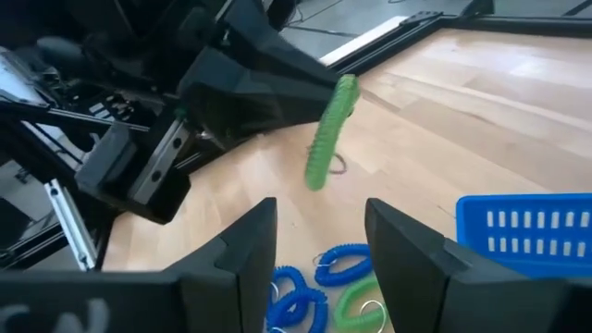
For the spot at column 152, row 202 versus the spot at column 394, row 59, the deeper object is the spot at column 394, row 59.
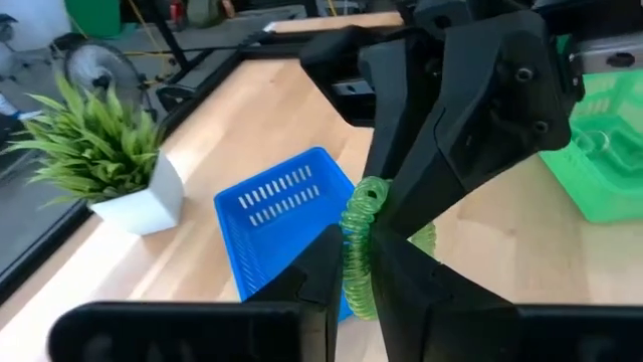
For the spot at column 548, row 245 versus the spot at column 36, row 325, the deeper object is the spot at column 36, row 325.
